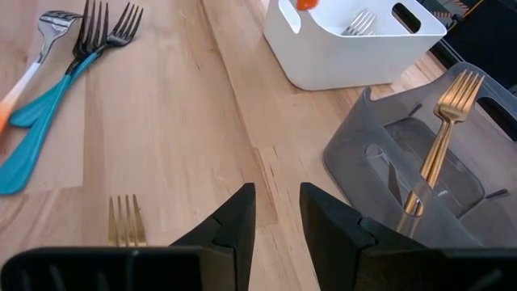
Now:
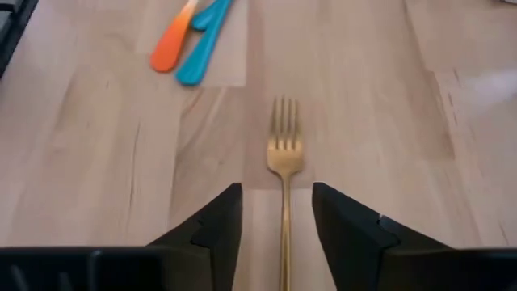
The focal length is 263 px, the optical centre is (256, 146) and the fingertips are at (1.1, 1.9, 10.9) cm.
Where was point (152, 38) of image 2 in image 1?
out of view
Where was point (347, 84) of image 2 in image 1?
[188, 170]
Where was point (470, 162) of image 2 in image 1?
[289, 222]
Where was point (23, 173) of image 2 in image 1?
out of view
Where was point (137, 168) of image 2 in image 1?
out of view
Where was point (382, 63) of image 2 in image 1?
[217, 146]
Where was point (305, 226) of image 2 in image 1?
out of view
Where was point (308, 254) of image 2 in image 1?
out of view
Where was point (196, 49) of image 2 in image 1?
[19, 150]
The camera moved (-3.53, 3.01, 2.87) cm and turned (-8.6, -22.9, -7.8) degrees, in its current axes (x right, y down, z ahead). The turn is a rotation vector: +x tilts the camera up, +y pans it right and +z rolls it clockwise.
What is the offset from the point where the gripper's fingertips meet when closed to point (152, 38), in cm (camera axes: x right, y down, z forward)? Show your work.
In image 1: out of view, so can't triangulate
Depth by eye ≈ 21.9 cm
Right of the camera ≈ -8.8 cm
Down from the camera ≈ -9.1 cm
From the fingertips = (right, down, depth) − fingertips = (-8.8, -9.1, 21.9) − (1.1, 1.9, 10.9) = (-9.9, -11.0, 11.0) cm
Is that point where the fingertips would close? no
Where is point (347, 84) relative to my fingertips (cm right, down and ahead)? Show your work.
In image 1: (188, 170)
Lens distortion: small
Without the rotation = (188, 170) rotated by (8.6, 22.9, 7.8) degrees = (295, 128)
Parallax in x = 295 − 347 = -52 px
Pixels from centre = 295 − 256 = 39 px
Depth = (focal length × move right − pixels from centre × move ahead) / parallax = (263 × (-3.53) − 39 × 2.87) / (-52) = (-928.39 − 111.93) / (-52) = -1040.32 / (-52) = 20.0 cm
Right of the camera = (x − centre x) × depth / focal length = (347 − 256) × 20.0 / 263 = 6.9 cm
Down from the camera = (y − centre y) × depth / focal length = (84 − 146) × 20.0 / 263 = -4.7 cm
From the fingertips = (right, down, depth) − fingertips = (6.9, -4.7, 20.0) − (1.1, 1.9, 10.9) = (5.8, -6.6, 9.1) cm
Is that point where the fingertips would close? no
